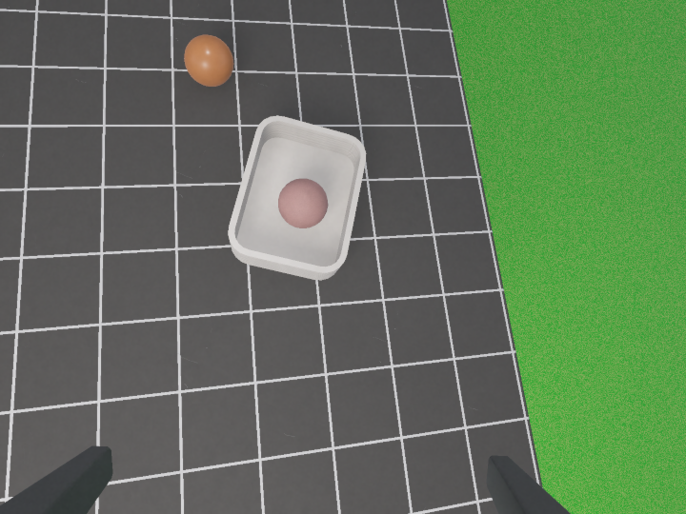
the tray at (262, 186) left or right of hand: left
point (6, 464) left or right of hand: left
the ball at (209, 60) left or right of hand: left
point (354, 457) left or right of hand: right
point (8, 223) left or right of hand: left
